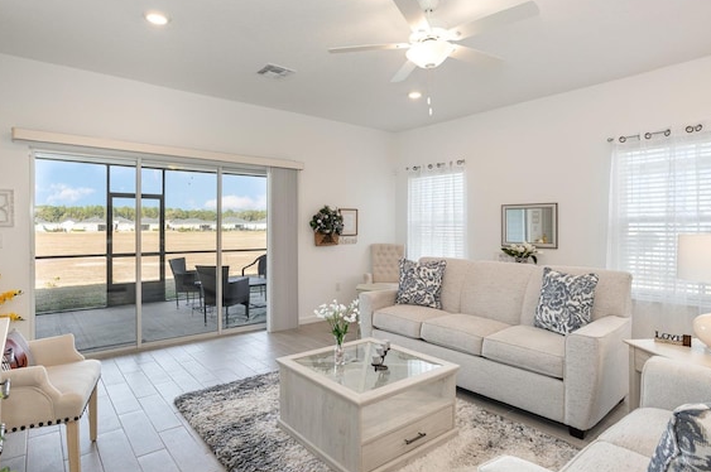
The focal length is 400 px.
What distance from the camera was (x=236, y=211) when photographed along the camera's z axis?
4969 mm

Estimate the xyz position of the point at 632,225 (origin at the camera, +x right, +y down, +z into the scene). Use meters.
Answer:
(2.74, -0.11, 4.06)

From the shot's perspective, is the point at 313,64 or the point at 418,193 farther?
the point at 418,193

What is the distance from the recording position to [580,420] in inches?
98.5

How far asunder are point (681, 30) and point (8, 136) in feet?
18.3

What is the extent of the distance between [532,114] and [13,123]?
5315mm

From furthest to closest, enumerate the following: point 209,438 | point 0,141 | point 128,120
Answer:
point 128,120 > point 0,141 > point 209,438

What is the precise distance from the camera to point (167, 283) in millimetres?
4498

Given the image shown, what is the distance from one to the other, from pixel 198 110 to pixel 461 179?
3476 mm

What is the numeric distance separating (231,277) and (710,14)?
16.3 ft

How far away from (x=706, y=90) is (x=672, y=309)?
1997 mm

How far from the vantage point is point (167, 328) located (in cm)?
451

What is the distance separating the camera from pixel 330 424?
7.27ft

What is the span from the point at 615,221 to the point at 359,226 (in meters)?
3.20

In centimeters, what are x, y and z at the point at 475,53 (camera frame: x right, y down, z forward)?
(79, -121, 266)

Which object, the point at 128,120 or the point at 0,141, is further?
the point at 128,120

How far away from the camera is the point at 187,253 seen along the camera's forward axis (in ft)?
15.1

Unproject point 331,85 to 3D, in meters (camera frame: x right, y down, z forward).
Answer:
(-0.26, -1.60, 4.22)

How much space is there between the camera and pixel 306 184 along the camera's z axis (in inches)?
214

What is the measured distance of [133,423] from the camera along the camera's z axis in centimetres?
267

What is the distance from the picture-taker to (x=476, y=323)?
3344 mm

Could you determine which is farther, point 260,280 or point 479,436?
point 260,280

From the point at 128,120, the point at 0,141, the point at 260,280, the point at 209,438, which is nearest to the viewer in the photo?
the point at 209,438
